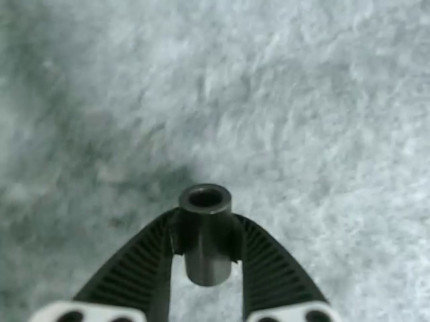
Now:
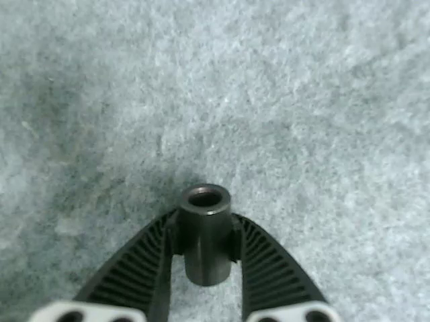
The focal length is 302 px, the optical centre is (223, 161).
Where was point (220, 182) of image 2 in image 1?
[270, 127]
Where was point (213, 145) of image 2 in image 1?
[264, 88]
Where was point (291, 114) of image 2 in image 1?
[352, 53]
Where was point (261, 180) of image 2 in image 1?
[314, 126]
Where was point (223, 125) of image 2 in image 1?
[275, 65]
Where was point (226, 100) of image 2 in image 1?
[280, 35]
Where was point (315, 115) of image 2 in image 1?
[379, 54]
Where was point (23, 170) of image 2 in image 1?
[52, 113]
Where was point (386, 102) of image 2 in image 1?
out of view
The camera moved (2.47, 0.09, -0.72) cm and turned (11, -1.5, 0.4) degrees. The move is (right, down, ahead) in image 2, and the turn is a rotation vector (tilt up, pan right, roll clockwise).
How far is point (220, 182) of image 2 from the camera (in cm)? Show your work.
In image 1: (270, 127)
Lens distortion: small
Without the rotation = (270, 127) rotated by (-11, 1.5, -0.4) degrees = (278, 185)
Parallax in x = 278 - 220 = 58 px
Pixels from centre = 278 - 223 = 55 px
Depth = (focal length * move right - pixels from centre * move ahead) / parallax = (302 * 2.47 - 55 * (-0.72)) / 58 = (745.94 - (-39.6)) / 58 = 785.54 / 58 = 13.5 cm
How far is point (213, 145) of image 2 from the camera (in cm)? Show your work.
In image 1: (264, 88)
Lens distortion: small
Without the rotation = (264, 88) rotated by (-11, 1.5, -0.4) degrees = (271, 147)
Parallax in x = 271 - 213 = 58 px
Pixels from centre = 271 - 223 = 48 px
Depth = (focal length * move right - pixels from centre * move ahead) / parallax = (302 * 2.47 - 48 * (-0.72)) / 58 = (745.94 - (-34.56)) / 58 = 780.5 / 58 = 13.5 cm
